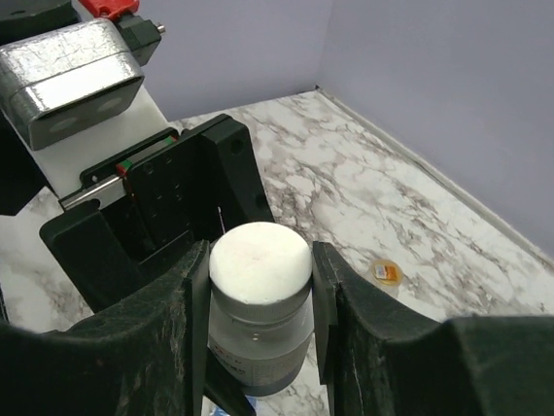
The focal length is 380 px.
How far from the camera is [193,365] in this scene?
0.317ft

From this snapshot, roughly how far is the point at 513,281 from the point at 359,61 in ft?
1.78

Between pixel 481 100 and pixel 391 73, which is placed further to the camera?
pixel 391 73

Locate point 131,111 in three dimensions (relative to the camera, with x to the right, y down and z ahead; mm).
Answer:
(-66, -44, 172)

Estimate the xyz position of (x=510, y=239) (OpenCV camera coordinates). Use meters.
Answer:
(0.405, 0.055, 0.653)

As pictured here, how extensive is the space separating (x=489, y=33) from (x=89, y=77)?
2.215 ft

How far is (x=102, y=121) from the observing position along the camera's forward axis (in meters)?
0.16

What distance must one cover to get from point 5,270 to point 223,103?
0.53 m

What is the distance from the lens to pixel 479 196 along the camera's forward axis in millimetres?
714

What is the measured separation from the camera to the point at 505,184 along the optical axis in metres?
0.67

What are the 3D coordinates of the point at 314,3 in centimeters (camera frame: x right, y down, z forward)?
(8.2, -44.6, 82.1)

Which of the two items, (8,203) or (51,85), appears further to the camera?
(8,203)

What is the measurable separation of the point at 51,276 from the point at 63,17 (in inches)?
15.24

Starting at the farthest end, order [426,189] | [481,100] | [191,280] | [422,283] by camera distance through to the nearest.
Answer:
[426,189]
[481,100]
[422,283]
[191,280]

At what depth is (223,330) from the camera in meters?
0.15

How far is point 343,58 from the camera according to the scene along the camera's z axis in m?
0.88

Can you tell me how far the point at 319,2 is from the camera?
2.711ft

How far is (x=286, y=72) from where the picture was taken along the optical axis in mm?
901

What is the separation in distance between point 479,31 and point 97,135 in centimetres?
66.4

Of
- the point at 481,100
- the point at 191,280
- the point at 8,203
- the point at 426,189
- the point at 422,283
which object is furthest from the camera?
the point at 426,189

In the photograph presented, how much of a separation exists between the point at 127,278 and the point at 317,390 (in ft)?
1.09

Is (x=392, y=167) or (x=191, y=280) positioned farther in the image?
(x=392, y=167)

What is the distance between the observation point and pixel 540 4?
21.07 inches
